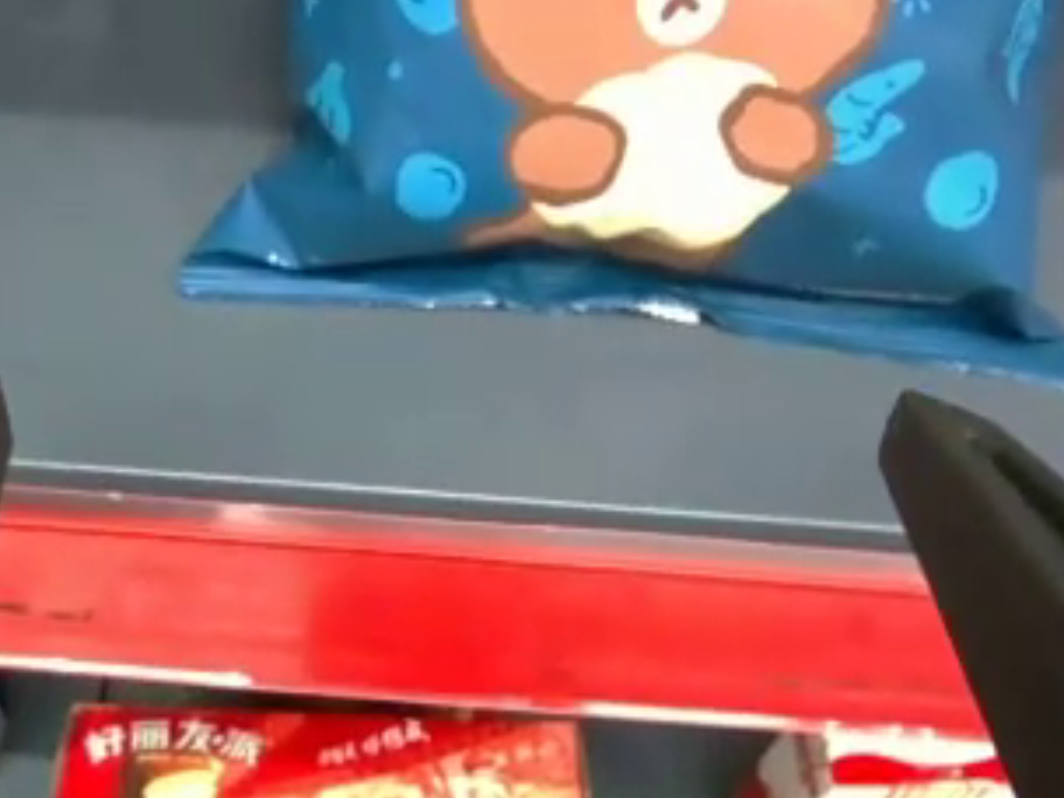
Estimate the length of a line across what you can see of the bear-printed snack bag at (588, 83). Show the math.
True span ≈ 16.1 cm
Endpoints: (293, 72), (1041, 102)
Span in the image = √((1041 - 293)² + (102 - 72)²) = 749 px
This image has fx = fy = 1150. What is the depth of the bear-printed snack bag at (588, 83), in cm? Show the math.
Distance = focal length × true span / span in the image = 1150 × 16.1 / 749 = 24.7 cm
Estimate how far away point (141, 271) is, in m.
0.29
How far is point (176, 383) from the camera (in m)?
0.27
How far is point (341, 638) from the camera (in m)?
0.26
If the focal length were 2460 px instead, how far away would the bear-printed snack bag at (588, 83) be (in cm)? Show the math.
Distance = focal length × true span / span in the image = 2460 × 16.1 / 749 = 52.9 cm
